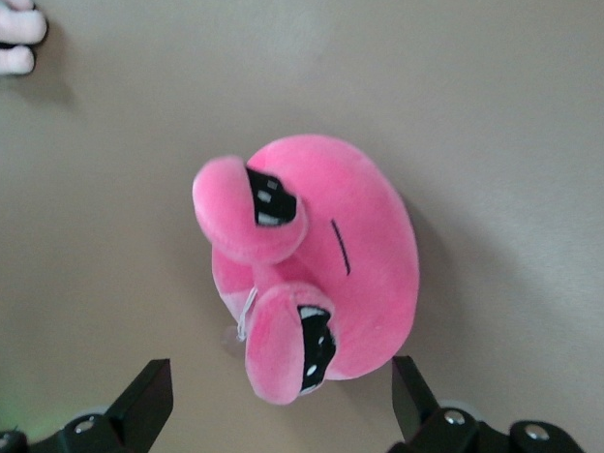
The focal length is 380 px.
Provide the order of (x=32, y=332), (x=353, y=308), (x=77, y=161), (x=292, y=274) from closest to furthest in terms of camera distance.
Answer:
(x=292, y=274), (x=353, y=308), (x=77, y=161), (x=32, y=332)

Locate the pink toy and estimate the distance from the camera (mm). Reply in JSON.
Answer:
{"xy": [316, 261], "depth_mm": 205}

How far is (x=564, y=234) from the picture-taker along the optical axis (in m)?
0.275

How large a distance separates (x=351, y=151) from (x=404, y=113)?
87 millimetres

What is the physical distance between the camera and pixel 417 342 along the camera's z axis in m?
0.319

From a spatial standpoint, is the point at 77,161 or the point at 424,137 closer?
the point at 424,137

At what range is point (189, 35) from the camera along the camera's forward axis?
1.417 ft

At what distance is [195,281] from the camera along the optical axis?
1.383 ft

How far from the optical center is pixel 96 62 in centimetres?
49.8

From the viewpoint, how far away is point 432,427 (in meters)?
0.101

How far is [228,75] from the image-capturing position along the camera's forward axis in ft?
1.336

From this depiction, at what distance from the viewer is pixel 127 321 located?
0.466 metres

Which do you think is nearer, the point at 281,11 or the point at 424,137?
the point at 424,137

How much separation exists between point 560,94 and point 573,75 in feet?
0.051

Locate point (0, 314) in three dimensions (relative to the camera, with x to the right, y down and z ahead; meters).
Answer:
(-0.467, 0.136, 0.581)

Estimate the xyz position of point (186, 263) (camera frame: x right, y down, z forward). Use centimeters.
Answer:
(-13.2, 4.2, 42.7)

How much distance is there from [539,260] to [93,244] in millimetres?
504

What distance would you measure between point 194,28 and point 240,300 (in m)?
0.346
